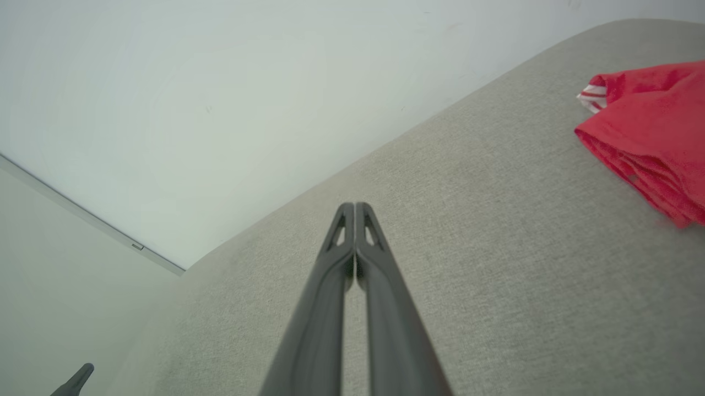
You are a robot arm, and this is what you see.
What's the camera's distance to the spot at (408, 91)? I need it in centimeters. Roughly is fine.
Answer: 61 centimeters
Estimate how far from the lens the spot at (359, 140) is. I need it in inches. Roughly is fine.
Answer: 27 inches
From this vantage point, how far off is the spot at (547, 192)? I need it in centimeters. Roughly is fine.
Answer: 22 centimeters
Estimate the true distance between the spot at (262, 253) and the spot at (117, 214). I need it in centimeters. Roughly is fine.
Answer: 80 centimeters
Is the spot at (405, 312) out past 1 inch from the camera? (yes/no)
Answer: yes
